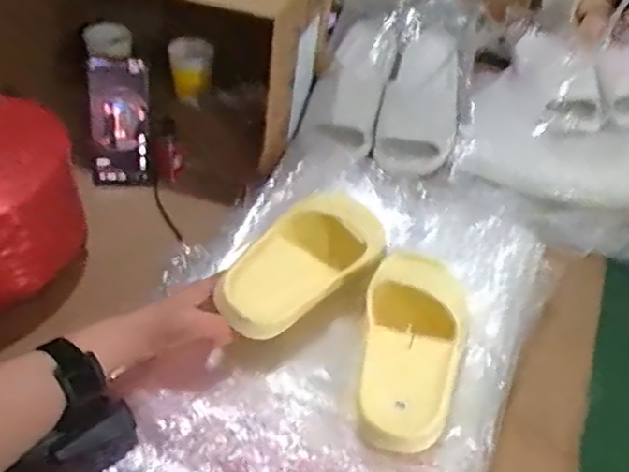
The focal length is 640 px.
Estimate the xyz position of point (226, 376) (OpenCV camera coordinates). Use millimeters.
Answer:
(-81, 129, 588)

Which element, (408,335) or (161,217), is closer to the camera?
(408,335)

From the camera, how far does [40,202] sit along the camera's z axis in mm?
613

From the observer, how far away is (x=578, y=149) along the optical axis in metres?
0.95

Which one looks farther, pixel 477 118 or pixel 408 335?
pixel 477 118

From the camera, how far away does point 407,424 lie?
54.2cm

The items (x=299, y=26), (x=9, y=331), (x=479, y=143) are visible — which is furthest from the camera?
(x=479, y=143)

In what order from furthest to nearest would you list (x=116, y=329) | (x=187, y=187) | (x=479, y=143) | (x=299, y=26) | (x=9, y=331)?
(x=479, y=143) > (x=187, y=187) > (x=299, y=26) > (x=9, y=331) > (x=116, y=329)

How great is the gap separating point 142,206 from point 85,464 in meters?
0.39

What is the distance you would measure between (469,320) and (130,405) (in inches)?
13.24

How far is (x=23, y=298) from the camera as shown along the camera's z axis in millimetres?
638

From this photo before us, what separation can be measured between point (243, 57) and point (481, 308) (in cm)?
50.9

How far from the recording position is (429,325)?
621 mm

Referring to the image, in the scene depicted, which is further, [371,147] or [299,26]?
[371,147]

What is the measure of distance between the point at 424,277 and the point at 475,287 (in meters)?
0.06

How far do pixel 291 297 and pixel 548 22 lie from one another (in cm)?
212.7

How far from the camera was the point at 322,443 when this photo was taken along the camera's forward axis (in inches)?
21.22

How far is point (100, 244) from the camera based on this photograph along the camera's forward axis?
86.3 cm

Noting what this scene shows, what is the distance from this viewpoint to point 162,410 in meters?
0.55

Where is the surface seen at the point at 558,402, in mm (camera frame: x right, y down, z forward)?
(237, 162, 621)

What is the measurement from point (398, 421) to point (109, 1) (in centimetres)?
62.7

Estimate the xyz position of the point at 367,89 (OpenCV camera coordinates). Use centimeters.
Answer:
(7.5, -20.7, 90.3)

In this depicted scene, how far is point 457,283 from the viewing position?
0.69 metres
